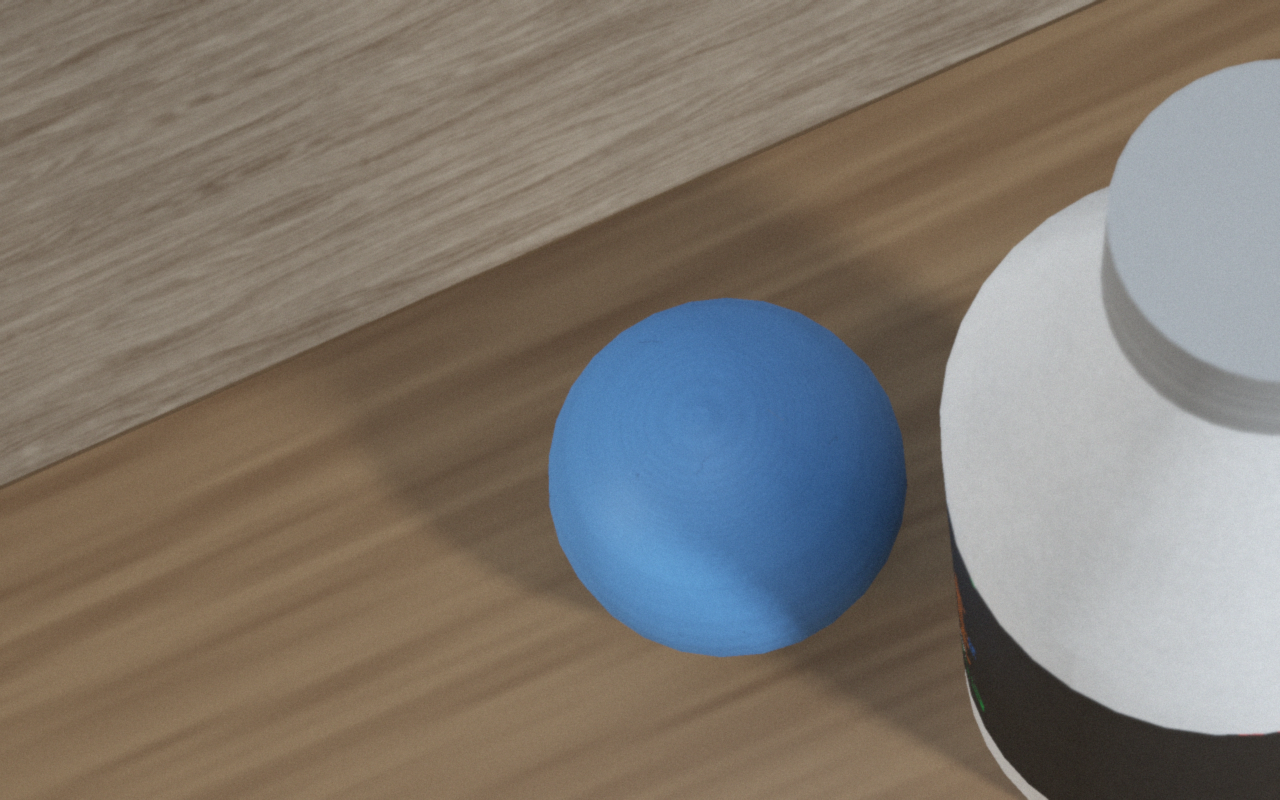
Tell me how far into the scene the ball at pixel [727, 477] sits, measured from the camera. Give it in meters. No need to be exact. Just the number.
0.28
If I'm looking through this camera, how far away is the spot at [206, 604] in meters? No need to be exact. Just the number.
0.35
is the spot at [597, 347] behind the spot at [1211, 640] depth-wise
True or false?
true
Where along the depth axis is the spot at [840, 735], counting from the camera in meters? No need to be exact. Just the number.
0.32
